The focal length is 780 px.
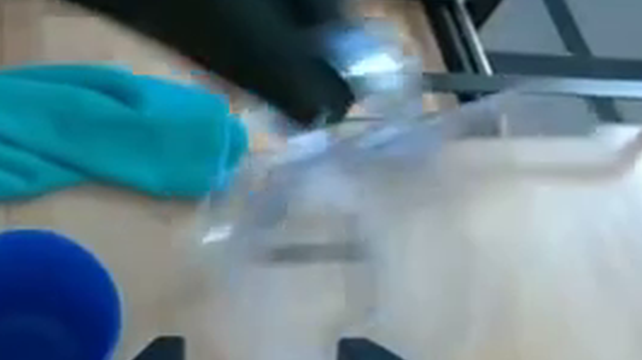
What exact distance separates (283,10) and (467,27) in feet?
1.81

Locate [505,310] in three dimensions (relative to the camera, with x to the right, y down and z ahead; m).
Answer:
(0.081, 0.059, 0.363)

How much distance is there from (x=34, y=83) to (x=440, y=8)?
350mm

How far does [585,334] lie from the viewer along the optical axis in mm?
373

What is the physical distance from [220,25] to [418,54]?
20.81 inches

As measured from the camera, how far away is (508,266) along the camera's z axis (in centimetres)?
37.7

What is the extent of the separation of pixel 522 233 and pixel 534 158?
4.9 centimetres

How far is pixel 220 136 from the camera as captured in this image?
0.51m

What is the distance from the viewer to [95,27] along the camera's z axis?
1.826 feet

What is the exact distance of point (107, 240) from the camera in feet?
1.55

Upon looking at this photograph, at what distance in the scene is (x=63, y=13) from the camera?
0.55m

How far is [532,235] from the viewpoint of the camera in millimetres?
393

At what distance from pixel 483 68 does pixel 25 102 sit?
1.190ft

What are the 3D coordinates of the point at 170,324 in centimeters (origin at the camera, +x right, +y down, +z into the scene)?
(-9.0, 8.6, 45.8)

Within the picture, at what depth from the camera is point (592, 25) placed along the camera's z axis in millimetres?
2289

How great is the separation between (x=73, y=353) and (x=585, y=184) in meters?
0.28

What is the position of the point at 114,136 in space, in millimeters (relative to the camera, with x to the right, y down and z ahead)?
(-130, -27, 486)

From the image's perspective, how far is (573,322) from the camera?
37.4cm
